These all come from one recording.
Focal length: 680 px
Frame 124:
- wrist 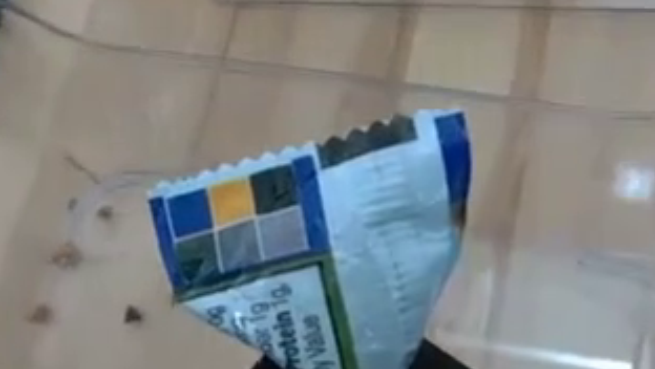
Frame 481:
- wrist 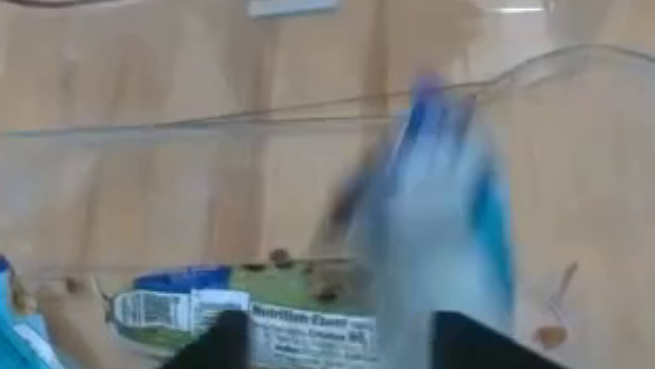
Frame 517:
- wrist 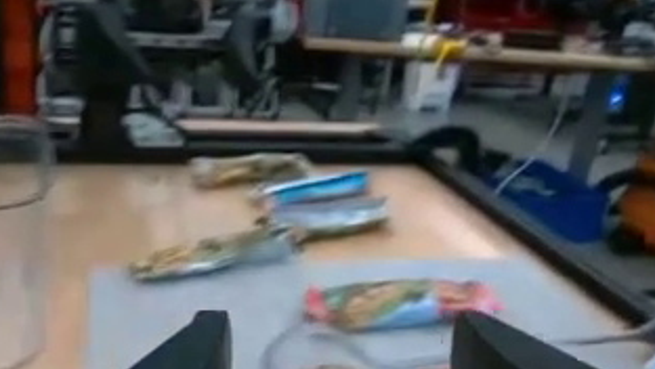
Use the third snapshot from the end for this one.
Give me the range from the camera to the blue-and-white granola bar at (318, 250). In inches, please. About 3.2 in
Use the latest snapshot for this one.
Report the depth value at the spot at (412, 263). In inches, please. About 22.1 in
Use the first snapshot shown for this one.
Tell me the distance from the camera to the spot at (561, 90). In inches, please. About 9.6 in
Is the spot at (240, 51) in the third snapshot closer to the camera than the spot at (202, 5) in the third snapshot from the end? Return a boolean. False
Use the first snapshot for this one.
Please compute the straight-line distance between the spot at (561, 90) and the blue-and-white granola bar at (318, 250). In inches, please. About 7.3 in
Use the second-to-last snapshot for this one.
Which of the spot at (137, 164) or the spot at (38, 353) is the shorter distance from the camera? The spot at (38, 353)
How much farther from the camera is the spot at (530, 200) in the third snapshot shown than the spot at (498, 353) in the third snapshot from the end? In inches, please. 101.2 in
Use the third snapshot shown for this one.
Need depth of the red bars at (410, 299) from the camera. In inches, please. About 18.5 in
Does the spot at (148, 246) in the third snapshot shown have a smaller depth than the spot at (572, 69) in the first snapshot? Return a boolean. False
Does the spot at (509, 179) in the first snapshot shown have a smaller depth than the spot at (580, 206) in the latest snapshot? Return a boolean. True
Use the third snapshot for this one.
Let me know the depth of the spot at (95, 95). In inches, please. About 27.3 in
